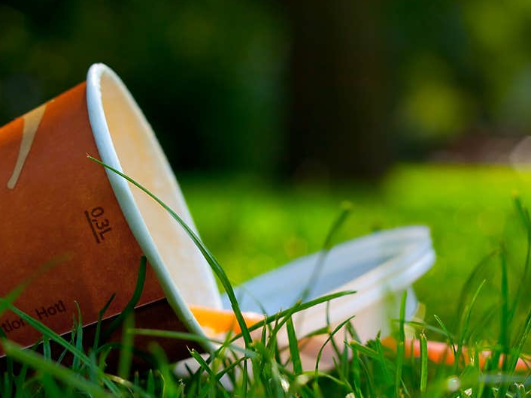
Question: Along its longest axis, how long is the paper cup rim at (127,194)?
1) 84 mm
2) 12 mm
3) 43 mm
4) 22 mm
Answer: 1

